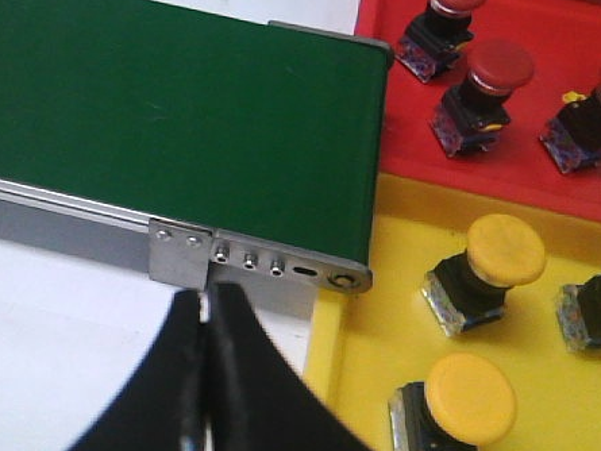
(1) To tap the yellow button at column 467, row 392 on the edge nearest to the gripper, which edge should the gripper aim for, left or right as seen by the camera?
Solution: left
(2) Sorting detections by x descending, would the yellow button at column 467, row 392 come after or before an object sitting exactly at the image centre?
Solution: before
